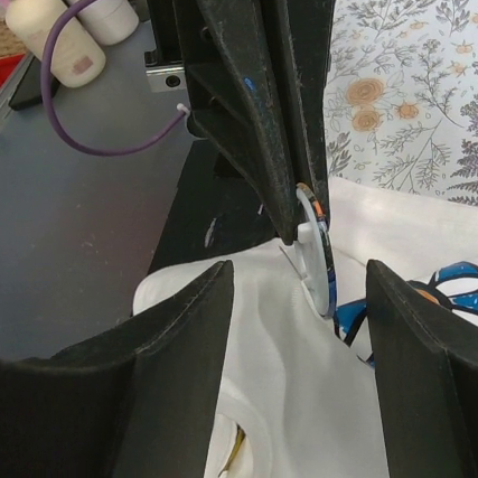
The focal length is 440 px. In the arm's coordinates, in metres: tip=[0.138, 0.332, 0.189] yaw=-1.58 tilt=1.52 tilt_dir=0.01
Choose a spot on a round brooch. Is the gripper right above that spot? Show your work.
Round brooch: at (315, 249)
Where the gripper would land: (298, 270)
Error right in the image ≈ 0.010 m
Error up in the image ≈ -0.003 m
Image right, in the arm's axes = (cos(yaw), sin(yaw)) = (cos(-1.58), sin(-1.58)) = (-0.009, -1.000)
Image up, in the arm's axes = (-sin(yaw), cos(yaw)) = (1.000, -0.009)
Move = error right × image right + error up × image up = 0.010 × (-0.009, -1.000) + (-0.003) × (1.000, -0.009) = (-0.003, -0.010) m
Goal = tip + move = (0.138, 0.332) + (-0.003, -0.010) = (0.135, 0.322) m
Distance to move = √((-0.003)² + (-0.010)²) = 0.010 m
Lined up (within 0.02 m)? 0.010 < 0.02, so yes
